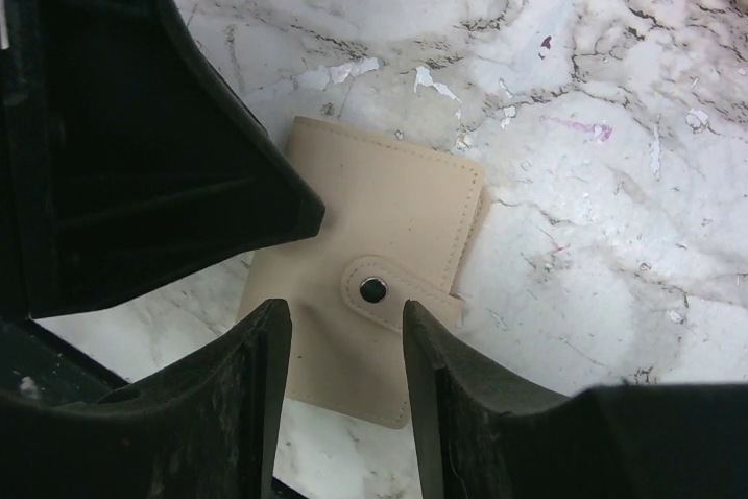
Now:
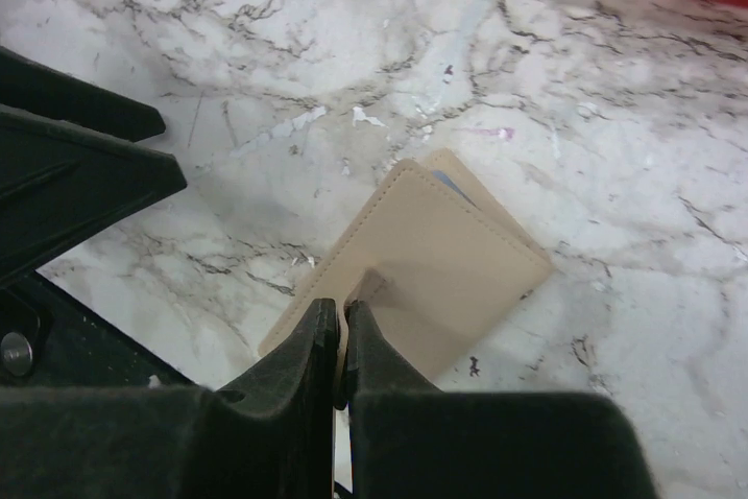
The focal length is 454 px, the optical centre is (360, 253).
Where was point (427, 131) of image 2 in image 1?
[509, 113]
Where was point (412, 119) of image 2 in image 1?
[492, 96]
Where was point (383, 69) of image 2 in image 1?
[463, 24]
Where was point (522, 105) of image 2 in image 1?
[626, 102]
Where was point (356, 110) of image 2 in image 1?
[420, 71]
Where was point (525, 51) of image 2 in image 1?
[640, 37]
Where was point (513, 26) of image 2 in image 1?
[632, 3]
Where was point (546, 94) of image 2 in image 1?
[655, 93]
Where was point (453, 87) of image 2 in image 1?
[548, 64]
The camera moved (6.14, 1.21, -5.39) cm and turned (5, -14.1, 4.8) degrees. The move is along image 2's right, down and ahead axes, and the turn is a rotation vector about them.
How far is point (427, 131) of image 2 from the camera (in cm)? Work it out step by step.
Same point in image 1: (509, 113)
Lens distortion: small
Corrected for the turn = (509, 113) rotated by (-5, 14.1, -4.8) degrees = (628, 124)
Shift in x = 628 − 427 = 201 px
Pixels from centre = 628 − 360 = 268 px
Depth = (focal length × move right − pixels from centre × move ahead) ÷ shift = (454 × 6.14 − 268 × (-5.39)) ÷ 201 = (2787.56 − (-1444.52)) ÷ 201 = 4232.08 ÷ 201 = 21.1 cm
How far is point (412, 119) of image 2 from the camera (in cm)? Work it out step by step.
Same point in image 1: (492, 96)
Lens distortion: small
Corrected for the turn = (492, 96) rotated by (-5, 14.1, -4.8) degrees = (605, 109)
Shift in x = 605 − 412 = 193 px
Pixels from centre = 605 − 360 = 245 px
Depth = (focal length × move right − pixels from centre × move ahead) ÷ shift = (454 × 6.14 − 245 × (-5.39)) ÷ 193 = (2787.56 − (-1320.55)) ÷ 193 = 4108.11 ÷ 193 = 21.3 cm
